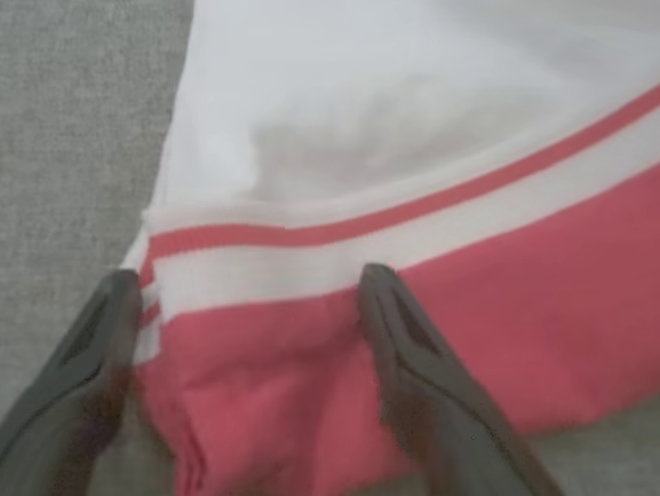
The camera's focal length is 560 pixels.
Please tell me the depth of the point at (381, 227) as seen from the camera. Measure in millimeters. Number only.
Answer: 109
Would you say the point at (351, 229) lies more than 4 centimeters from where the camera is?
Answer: yes
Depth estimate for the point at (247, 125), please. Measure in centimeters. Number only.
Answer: 10.8
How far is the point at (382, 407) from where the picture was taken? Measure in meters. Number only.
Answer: 0.092
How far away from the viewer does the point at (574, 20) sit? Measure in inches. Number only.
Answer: 5.1
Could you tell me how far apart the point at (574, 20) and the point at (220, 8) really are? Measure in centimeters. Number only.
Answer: 7.9
